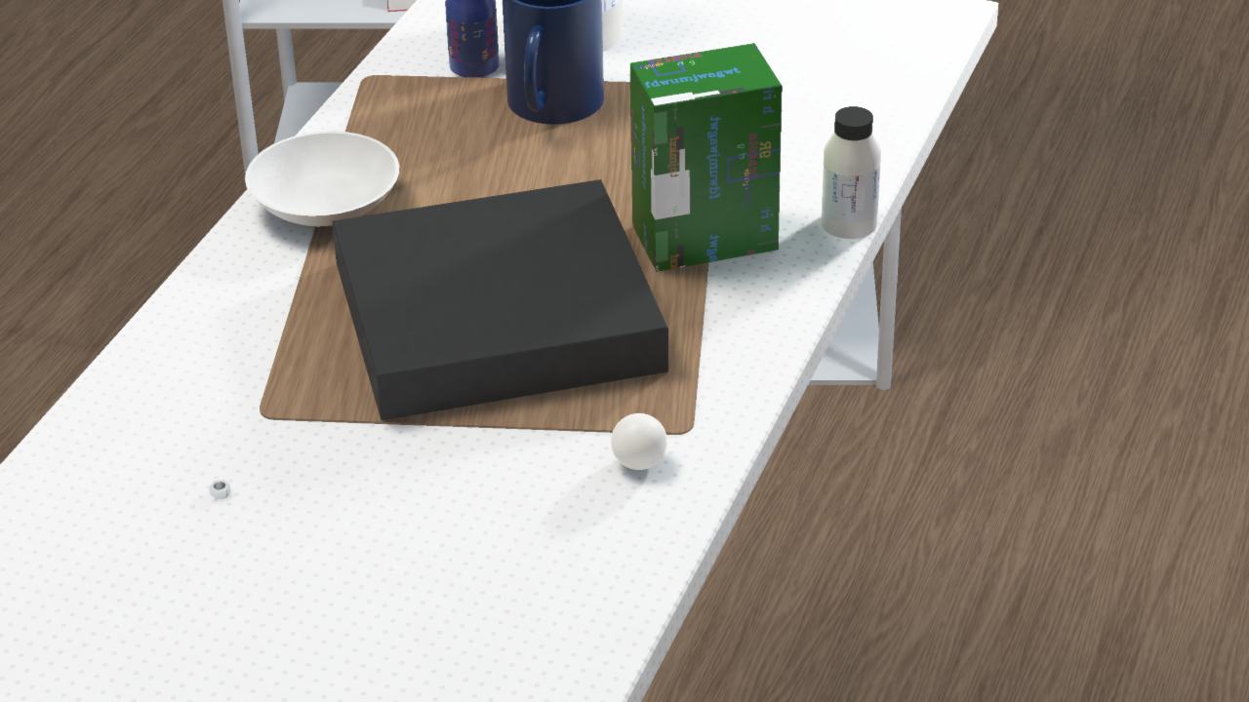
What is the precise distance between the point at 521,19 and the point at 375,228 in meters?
0.253

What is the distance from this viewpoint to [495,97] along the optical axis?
218.8cm

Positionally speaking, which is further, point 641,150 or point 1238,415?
point 1238,415

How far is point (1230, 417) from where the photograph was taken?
3302 millimetres

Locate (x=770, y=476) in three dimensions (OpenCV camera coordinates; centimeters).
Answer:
(18.6, 16.0, 322.4)

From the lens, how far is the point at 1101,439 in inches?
128.80

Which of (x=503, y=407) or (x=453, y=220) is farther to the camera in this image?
(x=453, y=220)

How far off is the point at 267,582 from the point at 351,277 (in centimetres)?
29.6

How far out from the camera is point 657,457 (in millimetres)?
1772

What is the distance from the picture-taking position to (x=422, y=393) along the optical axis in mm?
1828

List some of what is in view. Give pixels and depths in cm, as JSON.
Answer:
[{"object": "nut", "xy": [220, 488], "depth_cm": 178.0}, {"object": "mug", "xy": [553, 58], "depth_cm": 211.2}]

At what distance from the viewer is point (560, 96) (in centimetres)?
213.4

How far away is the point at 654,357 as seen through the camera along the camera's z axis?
1862mm

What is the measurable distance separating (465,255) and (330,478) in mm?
230

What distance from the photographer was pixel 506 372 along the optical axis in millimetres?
1836

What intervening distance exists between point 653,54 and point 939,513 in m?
1.093

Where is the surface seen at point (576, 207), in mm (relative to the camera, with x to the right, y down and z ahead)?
(-38, -113, 1975)

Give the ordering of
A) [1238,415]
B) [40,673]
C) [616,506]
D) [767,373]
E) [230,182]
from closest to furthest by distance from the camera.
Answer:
1. [40,673]
2. [616,506]
3. [767,373]
4. [1238,415]
5. [230,182]
